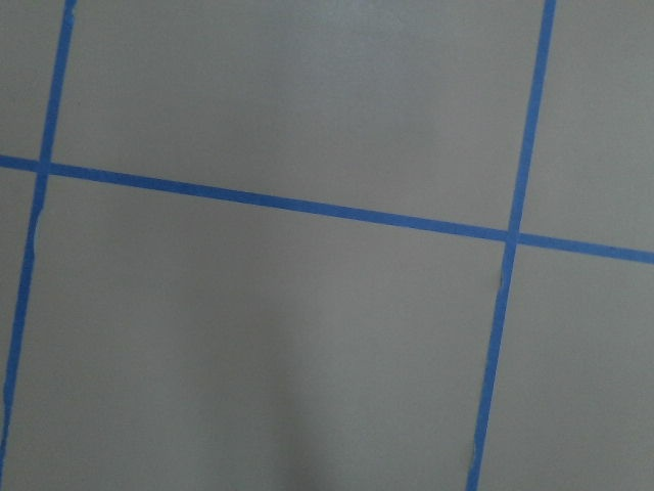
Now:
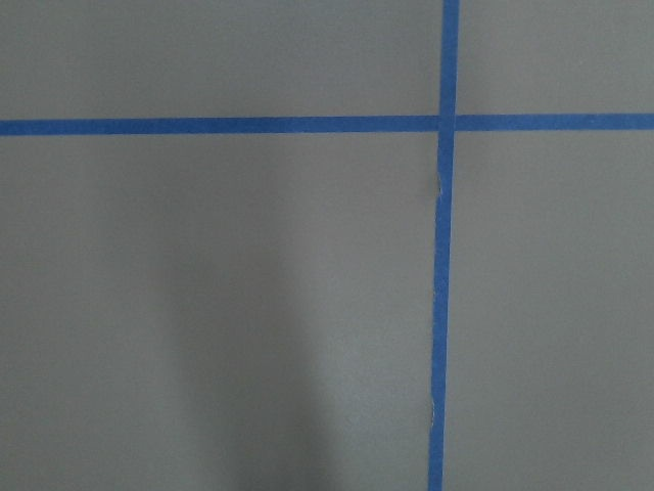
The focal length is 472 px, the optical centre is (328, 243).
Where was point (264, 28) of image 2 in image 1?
[390, 148]
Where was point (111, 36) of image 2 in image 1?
[277, 134]
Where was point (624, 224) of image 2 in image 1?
[628, 328]
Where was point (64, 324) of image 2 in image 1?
[191, 346]
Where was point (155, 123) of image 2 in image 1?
[297, 202]
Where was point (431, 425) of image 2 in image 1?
[470, 467]
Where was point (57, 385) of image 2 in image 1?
[173, 396]
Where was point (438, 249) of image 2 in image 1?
[493, 327]
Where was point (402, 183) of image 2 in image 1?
[473, 274]
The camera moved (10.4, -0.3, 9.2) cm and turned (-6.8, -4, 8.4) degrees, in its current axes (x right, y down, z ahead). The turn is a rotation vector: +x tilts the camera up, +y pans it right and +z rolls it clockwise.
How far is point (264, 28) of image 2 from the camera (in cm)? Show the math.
In image 1: (390, 148)
Lens distortion: small
Corrected for the turn = (390, 148) rotated by (6.8, 4, -8.4) degrees = (407, 76)
Parallax in x = 407 - 264 = 143 px
Pixels from centre = 407 - 328 = 79 px
Depth = (focal length * move right - pixels from centre * move ahead) / parallax = (472 * 10.4 - 79 * 9.2) / 143 = (4908.8 - 726.8) / 143 = 4182 / 143 = 29.2 cm
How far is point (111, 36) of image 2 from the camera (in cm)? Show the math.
In image 1: (277, 134)
Lens distortion: small
Corrected for the turn = (277, 134) rotated by (6.8, 4, -8.4) degrees = (289, 81)
Parallax in x = 289 - 111 = 178 px
Pixels from centre = 289 - 328 = -39 px
Depth = (focal length * move right - pixels from centre * move ahead) / parallax = (472 * 10.4 - (-39) * 9.2) / 178 = (4908.8 - (-358.8)) / 178 = 5267.6 / 178 = 29.6 cm
